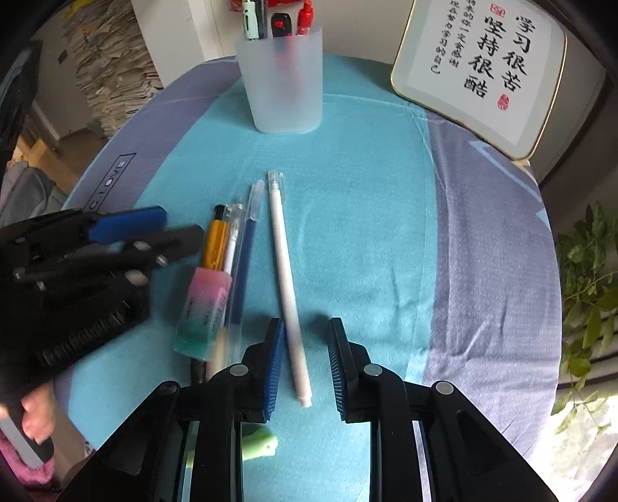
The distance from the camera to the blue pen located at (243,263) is 14.2 centimetres.
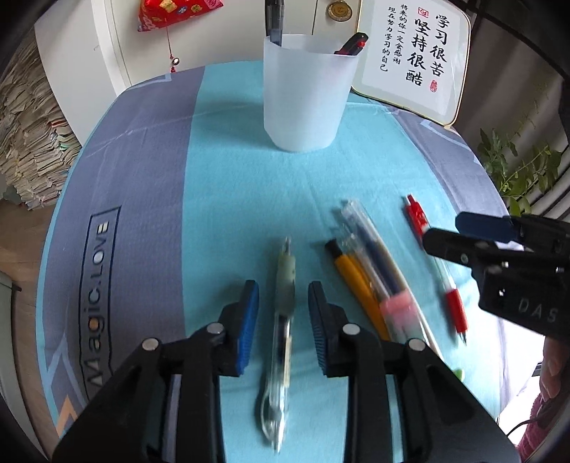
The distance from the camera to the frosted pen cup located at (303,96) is 13.8 centimetres.
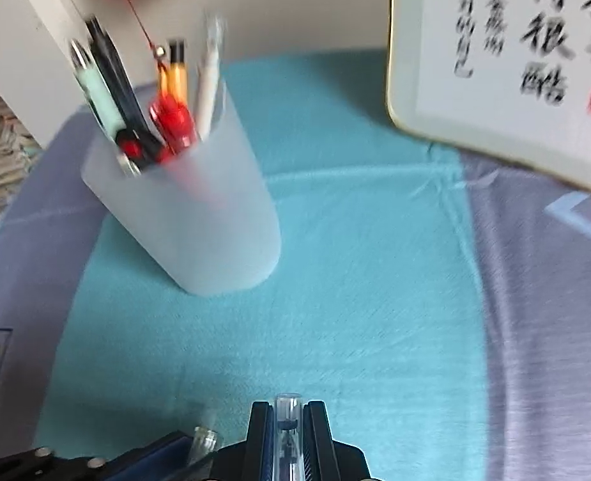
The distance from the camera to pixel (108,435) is 17.6 centimetres.
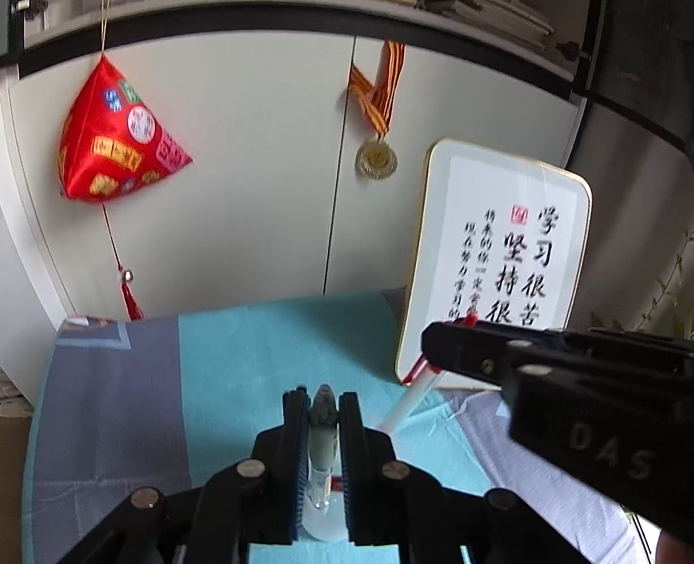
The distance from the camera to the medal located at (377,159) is 53.9 centimetres.
